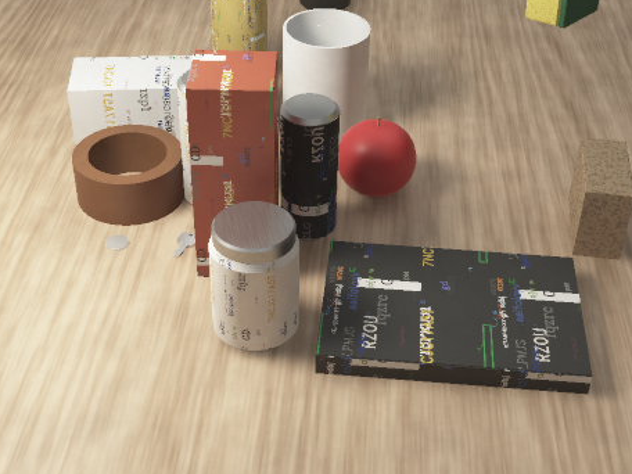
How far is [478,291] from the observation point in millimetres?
909

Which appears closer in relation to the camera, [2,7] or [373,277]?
[373,277]

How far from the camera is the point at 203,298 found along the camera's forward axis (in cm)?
92.7

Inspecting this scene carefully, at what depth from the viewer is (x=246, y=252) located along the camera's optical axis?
0.81 metres

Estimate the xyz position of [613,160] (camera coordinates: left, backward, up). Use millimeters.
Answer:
(-278, -981, 72)

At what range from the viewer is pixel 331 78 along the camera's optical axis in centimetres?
108.2

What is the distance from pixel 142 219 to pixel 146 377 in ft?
0.68

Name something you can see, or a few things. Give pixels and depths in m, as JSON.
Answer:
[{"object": "book", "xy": [453, 318], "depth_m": 0.882}, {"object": "can", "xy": [309, 162], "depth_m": 0.936}, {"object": "jar", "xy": [239, 4], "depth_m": 1.144}, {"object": "box", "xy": [600, 198], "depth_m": 0.942}]

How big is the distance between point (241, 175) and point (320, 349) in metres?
0.16

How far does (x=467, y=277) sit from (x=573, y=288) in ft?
0.30

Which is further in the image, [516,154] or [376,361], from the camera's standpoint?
[516,154]

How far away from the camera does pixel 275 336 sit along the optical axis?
2.833 ft

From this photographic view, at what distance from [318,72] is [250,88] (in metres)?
0.26

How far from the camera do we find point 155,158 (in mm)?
1062

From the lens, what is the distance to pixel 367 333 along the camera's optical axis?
2.839 ft

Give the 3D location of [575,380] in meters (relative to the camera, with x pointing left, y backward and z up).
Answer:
(-0.206, -0.835, -0.114)

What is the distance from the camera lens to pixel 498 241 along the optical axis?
1.00 m
